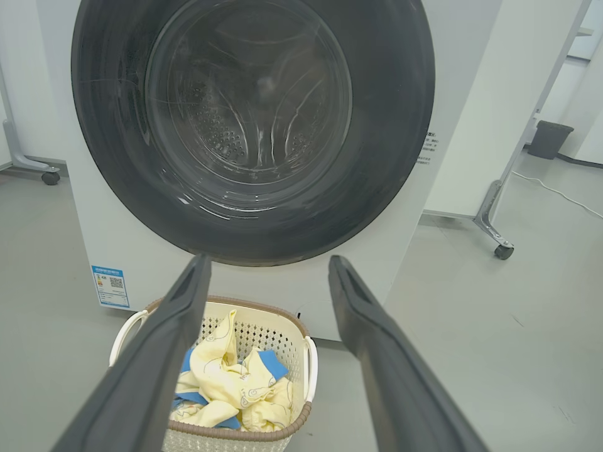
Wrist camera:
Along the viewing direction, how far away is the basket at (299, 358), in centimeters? 52.3cm.
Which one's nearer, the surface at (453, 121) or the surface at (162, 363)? The surface at (162, 363).
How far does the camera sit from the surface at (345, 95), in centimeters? 42.2cm.
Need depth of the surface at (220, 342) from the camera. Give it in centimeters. 52.6cm.
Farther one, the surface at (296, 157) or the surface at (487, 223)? The surface at (487, 223).
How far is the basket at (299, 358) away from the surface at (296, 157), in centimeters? 33.3cm.
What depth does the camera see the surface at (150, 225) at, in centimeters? 48.3cm.
